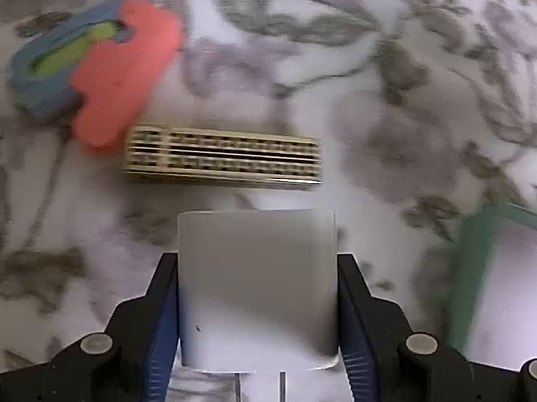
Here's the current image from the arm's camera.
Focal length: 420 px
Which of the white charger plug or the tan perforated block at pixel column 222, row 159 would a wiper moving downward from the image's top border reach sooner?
the tan perforated block
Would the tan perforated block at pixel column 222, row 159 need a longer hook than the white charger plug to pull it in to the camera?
yes
